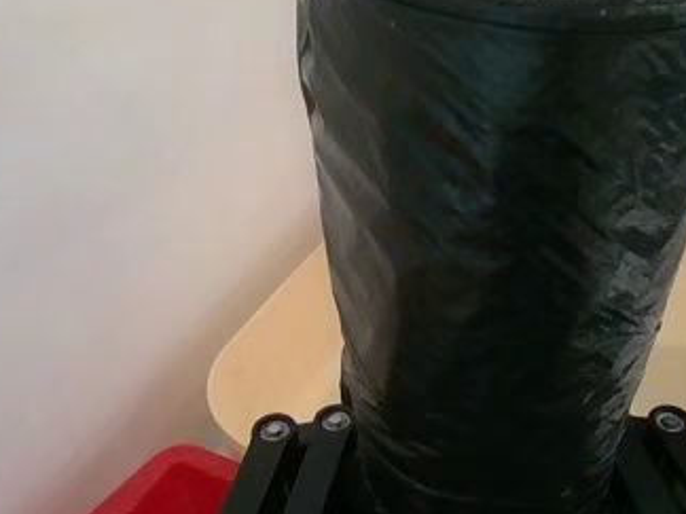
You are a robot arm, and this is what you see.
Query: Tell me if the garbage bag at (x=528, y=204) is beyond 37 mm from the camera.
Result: Yes.
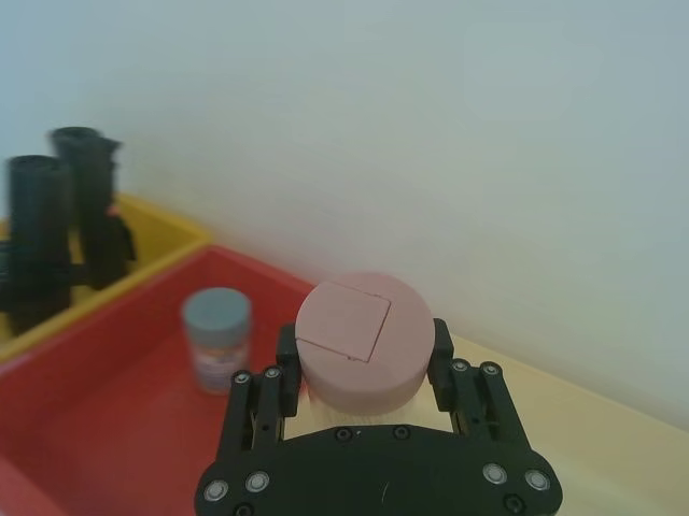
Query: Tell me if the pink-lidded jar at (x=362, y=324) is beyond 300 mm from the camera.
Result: No.
